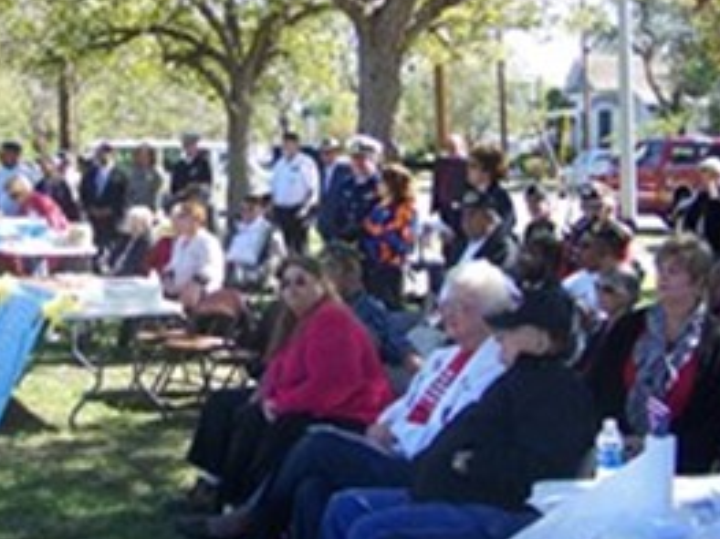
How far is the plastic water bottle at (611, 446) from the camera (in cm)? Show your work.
Edges: (609, 418), (609, 471)
Physical span ~ 16.0 cm
Span in the image = 471 - 418 = 53 px
Focal length ~ 1520 px
Depth = focal length * physical span / span in the image = 1520 * 16.0 / 53 = 458.9 cm
